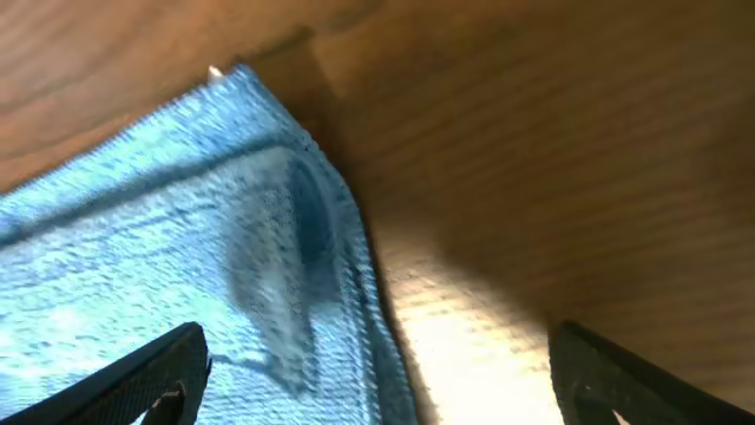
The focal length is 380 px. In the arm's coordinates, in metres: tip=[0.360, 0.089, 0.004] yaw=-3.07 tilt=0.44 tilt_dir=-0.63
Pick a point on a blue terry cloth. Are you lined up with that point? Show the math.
Blue terry cloth: pixel (192, 224)
Going straight down, the gripper lands at: (393, 323)
Offset right in the image ~ -0.066 m
Offset up in the image ~ 0.026 m
Image right, in the arm's axes = (cos(yaw), sin(yaw)) = (cos(-3.07), sin(-3.07)) = (-0.997, -0.072)
Image up, in the arm's axes = (-sin(yaw), cos(yaw)) = (0.072, -0.997)
Move = offset right * image right + offset up * image up = -0.066 * (-0.997, -0.072) + 0.026 * (0.072, -0.997) = (0.068, -0.021) m
Goal = tip + move = (0.360, 0.089) + (0.068, -0.021) = (0.428, 0.068) m
Length of the move = sqrt(0.068**2 + (-0.021)**2) = 0.071 m
Lined up (within 0.02 m)? 0.071 >= 0.02, so no
